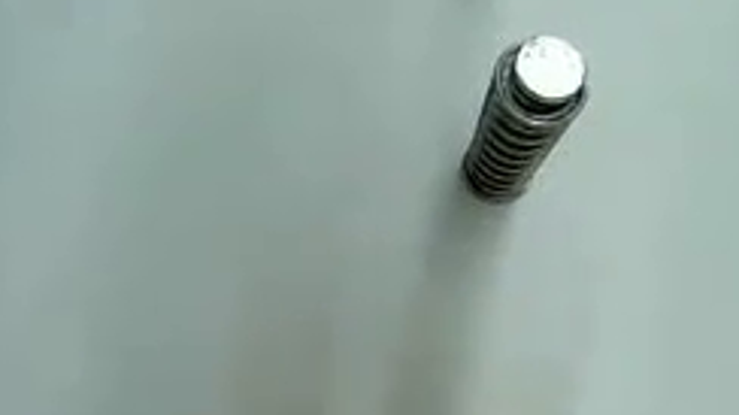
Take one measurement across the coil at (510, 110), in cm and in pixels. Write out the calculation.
Physical size ≈ 1.5 cm
Edges: (485, 93), (557, 143)
Apparent size = √((557 - 485)² + (143 - 93)²) = 88 px
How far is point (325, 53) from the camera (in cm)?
15.7
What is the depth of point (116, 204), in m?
0.150
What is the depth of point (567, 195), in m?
0.153
